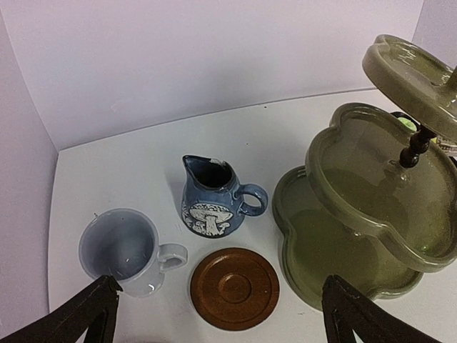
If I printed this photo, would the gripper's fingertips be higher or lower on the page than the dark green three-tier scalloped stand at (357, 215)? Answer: lower
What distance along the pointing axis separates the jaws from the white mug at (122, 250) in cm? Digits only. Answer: 13.9
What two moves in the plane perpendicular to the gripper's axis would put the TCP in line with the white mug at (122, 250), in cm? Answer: left: 12.1, down: 12.0
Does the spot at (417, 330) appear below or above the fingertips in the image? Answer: below
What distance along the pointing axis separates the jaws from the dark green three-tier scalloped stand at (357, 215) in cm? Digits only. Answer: 9.0
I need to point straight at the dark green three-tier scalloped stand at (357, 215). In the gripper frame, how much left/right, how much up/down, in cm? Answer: right: 11.8, down: 3.0
